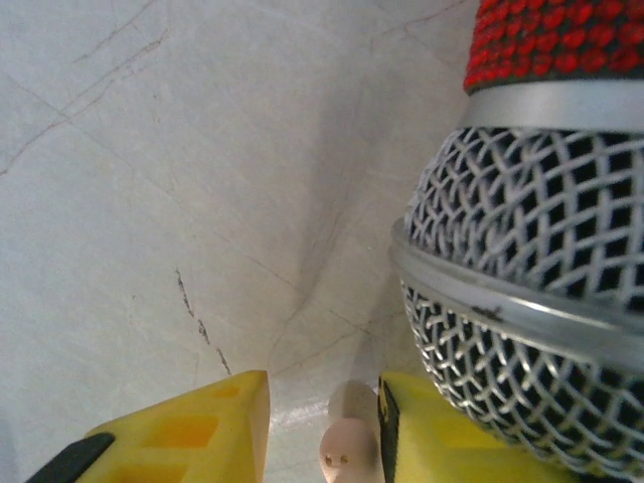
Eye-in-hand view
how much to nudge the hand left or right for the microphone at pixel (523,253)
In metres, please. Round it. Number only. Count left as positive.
-0.02
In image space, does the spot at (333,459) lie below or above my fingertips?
below
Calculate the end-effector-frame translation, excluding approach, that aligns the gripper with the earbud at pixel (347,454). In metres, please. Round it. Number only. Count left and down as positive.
(-0.01, +0.01)
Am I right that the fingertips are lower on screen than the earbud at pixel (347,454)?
no
